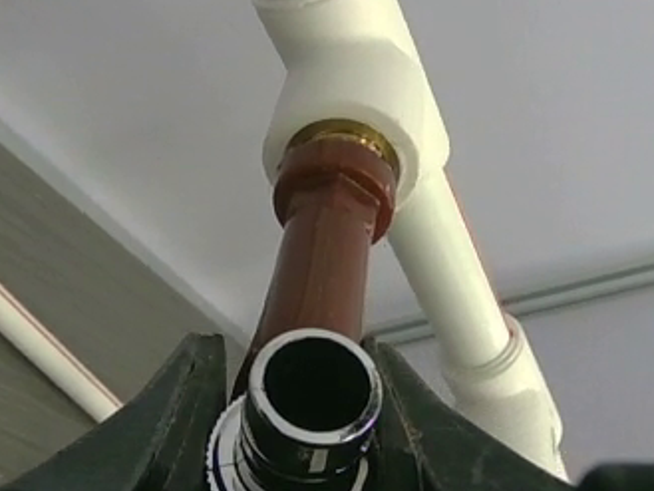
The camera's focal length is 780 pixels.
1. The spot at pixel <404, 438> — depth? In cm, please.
around 9.6 cm
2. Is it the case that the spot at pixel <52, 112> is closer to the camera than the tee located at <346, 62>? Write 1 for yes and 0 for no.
0
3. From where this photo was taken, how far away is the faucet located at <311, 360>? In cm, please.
around 10.5 cm
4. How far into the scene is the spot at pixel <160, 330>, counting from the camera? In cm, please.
around 80.4 cm
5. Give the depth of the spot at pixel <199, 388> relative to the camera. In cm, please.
around 11.5 cm
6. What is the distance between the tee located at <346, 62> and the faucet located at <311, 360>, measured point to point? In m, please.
around 0.107 m
